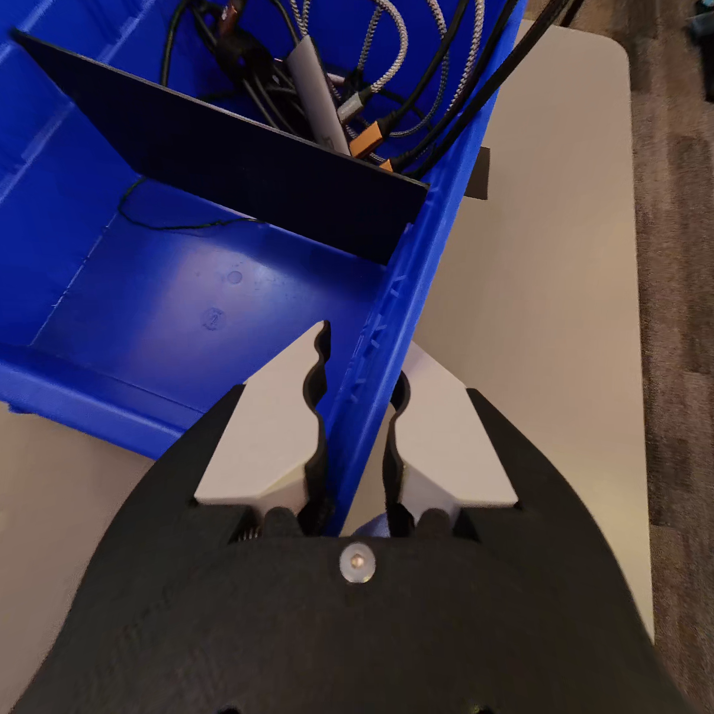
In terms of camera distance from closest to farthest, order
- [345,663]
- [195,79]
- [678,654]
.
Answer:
1. [345,663]
2. [195,79]
3. [678,654]

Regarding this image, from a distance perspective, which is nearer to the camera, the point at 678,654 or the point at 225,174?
the point at 225,174

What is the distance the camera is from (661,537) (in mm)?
898

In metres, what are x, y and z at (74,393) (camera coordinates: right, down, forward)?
(-0.123, 0.016, 0.131)

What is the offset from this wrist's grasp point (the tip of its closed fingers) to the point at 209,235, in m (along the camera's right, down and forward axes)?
(-0.100, -0.067, 0.050)

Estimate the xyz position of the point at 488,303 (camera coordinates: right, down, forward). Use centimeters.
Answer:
(9.2, -3.8, 21.0)

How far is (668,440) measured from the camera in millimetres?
958

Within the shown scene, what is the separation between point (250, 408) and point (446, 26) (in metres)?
0.23

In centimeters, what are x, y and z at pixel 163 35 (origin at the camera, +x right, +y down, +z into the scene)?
(-12.4, -20.5, 19.1)

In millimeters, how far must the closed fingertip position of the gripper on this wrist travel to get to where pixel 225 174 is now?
117

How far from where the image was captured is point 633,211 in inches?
9.15

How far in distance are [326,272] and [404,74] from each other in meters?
0.14

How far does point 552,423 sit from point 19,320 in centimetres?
32.4

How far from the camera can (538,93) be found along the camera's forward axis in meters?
0.25

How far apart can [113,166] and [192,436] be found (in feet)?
0.69

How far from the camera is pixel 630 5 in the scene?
135.7cm

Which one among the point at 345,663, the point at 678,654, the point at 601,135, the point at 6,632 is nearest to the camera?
the point at 345,663

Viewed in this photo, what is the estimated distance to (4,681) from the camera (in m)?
0.15

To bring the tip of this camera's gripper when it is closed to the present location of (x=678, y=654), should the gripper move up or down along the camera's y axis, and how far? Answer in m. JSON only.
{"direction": "down", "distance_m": 0.849}

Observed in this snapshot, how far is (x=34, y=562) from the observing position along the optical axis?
0.16 meters

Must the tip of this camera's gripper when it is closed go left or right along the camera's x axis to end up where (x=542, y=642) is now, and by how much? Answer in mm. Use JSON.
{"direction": "right", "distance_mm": 26}

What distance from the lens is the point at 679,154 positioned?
119.9 centimetres

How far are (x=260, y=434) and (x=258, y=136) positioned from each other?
0.14m

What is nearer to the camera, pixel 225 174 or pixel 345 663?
pixel 345 663

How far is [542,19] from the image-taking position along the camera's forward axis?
8.9cm

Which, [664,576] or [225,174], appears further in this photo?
[664,576]

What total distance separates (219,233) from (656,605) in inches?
55.40
